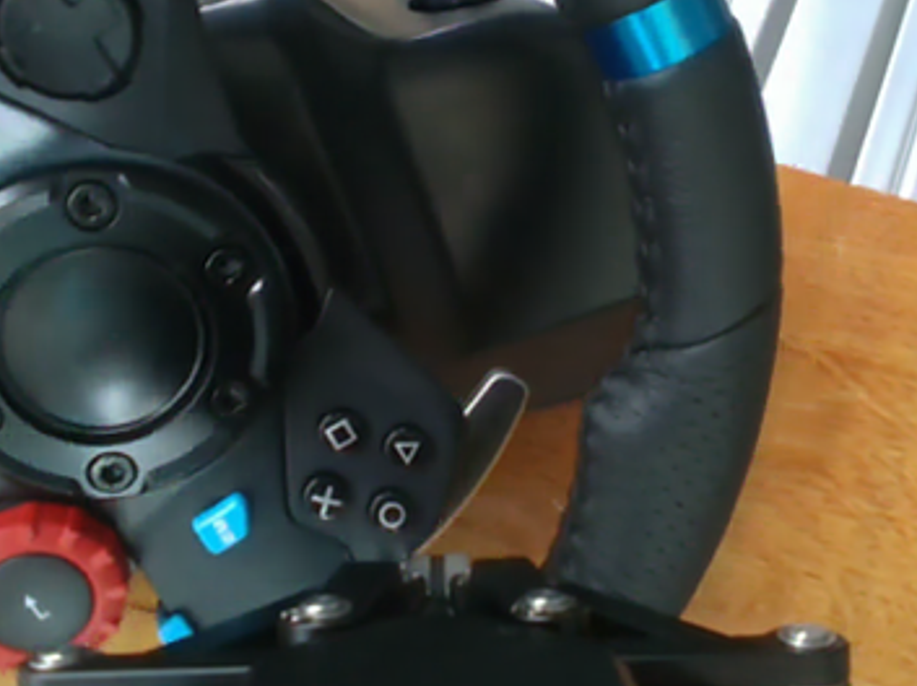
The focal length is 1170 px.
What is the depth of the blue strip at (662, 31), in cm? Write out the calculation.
Physical size: about 1.1 cm
Opposite edges: (647, 5), (680, 61)
Size in pixels = sqrt((680 - 647)^2 + (61 - 5)^2) = 65 px
Distance from the camera = focal length * physical size / size in pixels = 1170 * 1.1 / 65 = 19.8 cm
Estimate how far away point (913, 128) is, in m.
0.43
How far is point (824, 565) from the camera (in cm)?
36.4
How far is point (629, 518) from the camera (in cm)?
24.7
